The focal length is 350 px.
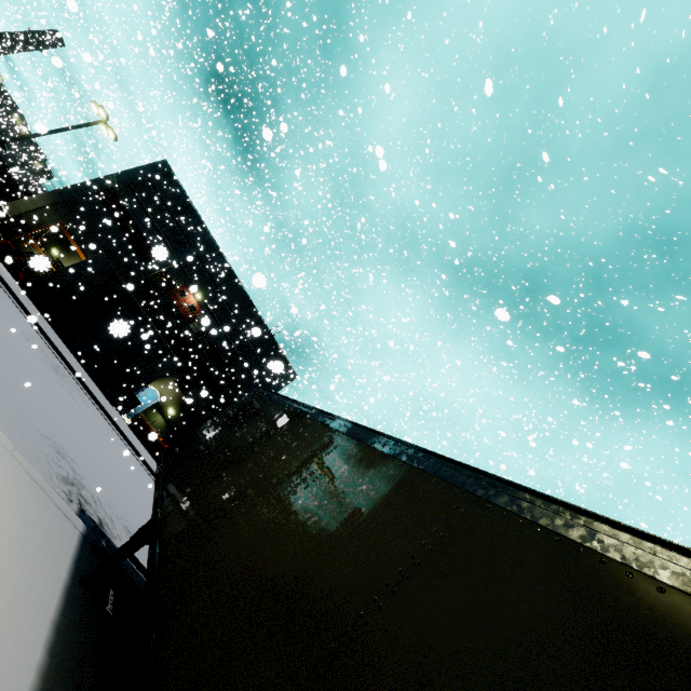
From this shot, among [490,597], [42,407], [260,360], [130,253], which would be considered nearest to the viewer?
[490,597]

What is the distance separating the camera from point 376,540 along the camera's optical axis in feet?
8.73

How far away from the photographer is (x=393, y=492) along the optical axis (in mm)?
3039

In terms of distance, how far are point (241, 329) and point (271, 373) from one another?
556 centimetres

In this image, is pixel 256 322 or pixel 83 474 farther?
pixel 256 322

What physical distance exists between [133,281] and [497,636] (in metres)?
35.8

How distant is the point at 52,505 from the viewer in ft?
18.6

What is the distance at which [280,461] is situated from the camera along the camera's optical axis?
15.4ft

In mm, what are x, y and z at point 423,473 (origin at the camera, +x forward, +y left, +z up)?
(3068, -695, -1136)

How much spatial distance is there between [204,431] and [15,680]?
5.25 metres

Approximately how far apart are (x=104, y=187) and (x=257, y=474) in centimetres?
3577

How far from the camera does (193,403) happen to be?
31.6 m

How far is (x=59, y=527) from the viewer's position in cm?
542

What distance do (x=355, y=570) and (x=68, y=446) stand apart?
10699mm

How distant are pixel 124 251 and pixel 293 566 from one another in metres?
35.4

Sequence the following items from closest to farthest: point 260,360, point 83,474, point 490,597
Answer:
point 490,597 → point 83,474 → point 260,360

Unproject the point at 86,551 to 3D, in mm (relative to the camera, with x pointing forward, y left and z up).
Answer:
(5695, 4263, -3390)

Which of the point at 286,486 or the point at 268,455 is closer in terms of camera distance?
the point at 286,486

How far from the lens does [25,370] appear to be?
10.9 meters

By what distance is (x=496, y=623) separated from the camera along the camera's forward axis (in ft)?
5.85

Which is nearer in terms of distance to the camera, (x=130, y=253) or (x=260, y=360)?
(x=130, y=253)

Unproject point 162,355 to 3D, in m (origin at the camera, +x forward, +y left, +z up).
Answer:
(24.72, 13.09, -0.73)

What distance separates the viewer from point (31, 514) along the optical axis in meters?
4.91
